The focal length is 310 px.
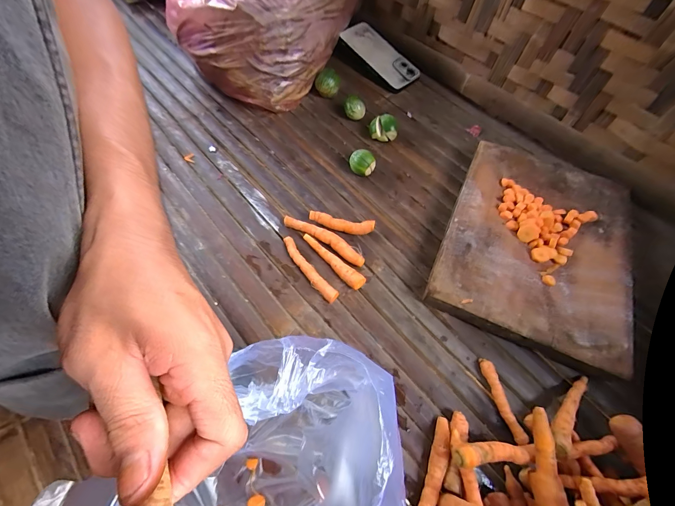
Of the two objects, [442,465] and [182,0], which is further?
[182,0]

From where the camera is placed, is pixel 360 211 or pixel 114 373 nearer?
pixel 114 373

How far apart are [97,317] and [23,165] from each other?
0.065 m

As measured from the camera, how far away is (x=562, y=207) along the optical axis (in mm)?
433

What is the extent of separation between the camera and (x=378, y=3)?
611 mm

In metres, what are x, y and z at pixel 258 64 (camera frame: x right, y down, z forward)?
(-0.124, -0.298, 0.490)

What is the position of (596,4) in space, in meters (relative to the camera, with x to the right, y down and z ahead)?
(0.327, -0.314, 0.392)

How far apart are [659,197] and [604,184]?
85 mm

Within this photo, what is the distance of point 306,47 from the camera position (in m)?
0.502

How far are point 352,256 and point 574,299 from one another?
0.276m

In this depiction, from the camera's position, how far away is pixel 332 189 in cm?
47.5

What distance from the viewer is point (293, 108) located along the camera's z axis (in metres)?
0.557

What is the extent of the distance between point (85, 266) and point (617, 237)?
0.557 meters

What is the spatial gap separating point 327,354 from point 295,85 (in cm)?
47.0

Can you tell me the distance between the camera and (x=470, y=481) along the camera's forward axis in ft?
0.935

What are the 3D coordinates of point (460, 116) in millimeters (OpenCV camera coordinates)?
(226, -250, 570)

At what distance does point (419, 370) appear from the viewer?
0.357 meters

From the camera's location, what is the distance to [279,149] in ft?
1.680

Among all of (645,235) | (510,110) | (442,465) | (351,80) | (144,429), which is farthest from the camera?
(351,80)

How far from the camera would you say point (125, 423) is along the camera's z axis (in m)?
0.120

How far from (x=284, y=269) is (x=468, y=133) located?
404 mm

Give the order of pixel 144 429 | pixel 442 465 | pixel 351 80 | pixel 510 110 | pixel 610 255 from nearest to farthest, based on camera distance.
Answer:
pixel 144 429
pixel 442 465
pixel 610 255
pixel 510 110
pixel 351 80

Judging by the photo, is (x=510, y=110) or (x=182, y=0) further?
(x=510, y=110)
